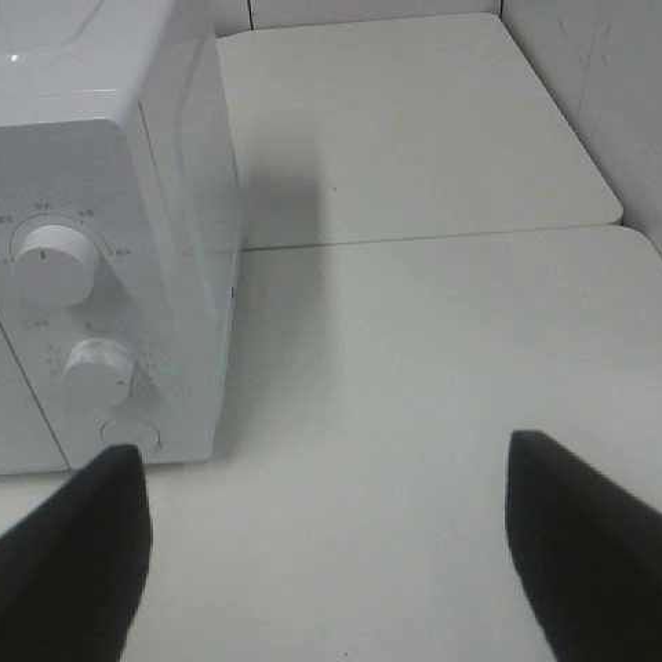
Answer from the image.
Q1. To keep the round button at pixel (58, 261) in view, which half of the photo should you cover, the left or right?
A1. right

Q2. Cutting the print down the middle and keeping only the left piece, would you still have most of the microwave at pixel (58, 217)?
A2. yes

